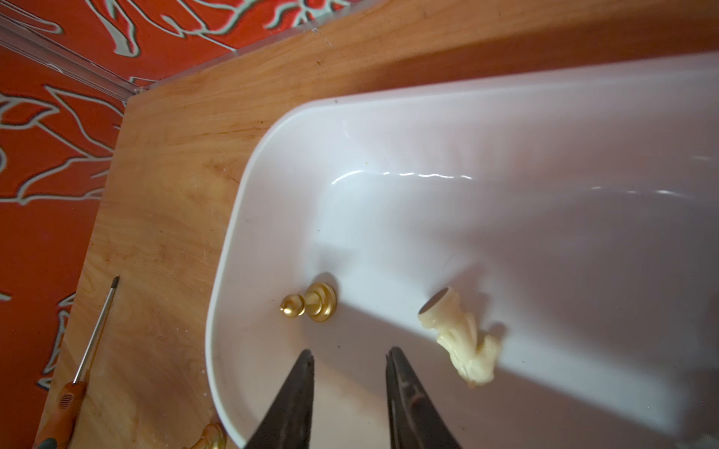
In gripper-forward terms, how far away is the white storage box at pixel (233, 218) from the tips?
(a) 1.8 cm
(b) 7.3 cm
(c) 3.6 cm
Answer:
(b) 7.3 cm
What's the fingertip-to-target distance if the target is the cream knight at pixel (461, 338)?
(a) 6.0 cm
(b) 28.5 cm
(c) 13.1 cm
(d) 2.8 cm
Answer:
(a) 6.0 cm
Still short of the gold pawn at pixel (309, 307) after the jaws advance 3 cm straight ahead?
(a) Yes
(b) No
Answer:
(a) Yes
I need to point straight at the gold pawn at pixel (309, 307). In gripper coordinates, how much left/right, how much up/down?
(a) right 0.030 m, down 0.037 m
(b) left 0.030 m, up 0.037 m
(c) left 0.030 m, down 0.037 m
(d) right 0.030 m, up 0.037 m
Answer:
(c) left 0.030 m, down 0.037 m
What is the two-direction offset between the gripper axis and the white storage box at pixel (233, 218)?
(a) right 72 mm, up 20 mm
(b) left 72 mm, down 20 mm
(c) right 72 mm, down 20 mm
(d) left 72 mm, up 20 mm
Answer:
(d) left 72 mm, up 20 mm
